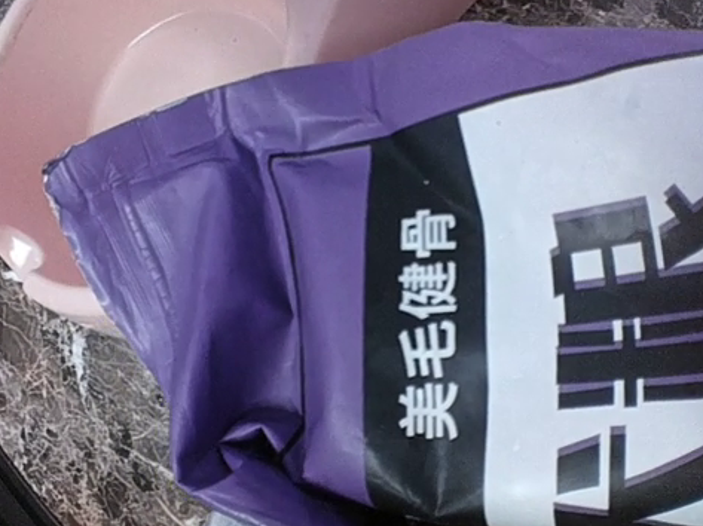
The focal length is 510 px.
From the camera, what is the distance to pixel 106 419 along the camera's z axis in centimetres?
18.4

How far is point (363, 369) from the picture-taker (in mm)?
71

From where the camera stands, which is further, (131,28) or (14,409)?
(14,409)

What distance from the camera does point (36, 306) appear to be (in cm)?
19.6

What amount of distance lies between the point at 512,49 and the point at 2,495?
0.289 m

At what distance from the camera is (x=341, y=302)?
0.074 metres

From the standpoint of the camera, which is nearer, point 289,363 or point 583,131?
point 583,131

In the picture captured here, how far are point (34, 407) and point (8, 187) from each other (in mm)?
106

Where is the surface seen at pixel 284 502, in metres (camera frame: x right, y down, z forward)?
(-0.010, 0.036, 0.071)

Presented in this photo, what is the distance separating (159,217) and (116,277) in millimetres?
14

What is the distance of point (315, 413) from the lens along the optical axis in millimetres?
74

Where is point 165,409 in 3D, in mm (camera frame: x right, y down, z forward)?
(-69, 54, 176)

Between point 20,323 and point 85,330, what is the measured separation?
4.5 cm

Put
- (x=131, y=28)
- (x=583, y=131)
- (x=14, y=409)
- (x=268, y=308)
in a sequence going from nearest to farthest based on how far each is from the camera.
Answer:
(x=583, y=131), (x=268, y=308), (x=131, y=28), (x=14, y=409)

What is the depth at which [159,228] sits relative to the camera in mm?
81

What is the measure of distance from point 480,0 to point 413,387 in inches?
5.44

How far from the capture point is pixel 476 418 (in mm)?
62

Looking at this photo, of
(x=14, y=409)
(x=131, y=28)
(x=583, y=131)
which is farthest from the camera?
(x=14, y=409)

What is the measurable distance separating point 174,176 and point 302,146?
0.022m

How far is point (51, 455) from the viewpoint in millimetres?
193

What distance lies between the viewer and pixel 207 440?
75mm

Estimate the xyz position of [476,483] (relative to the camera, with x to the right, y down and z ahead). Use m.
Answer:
(0.016, 0.029, 0.060)

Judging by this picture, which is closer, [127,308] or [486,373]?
[486,373]
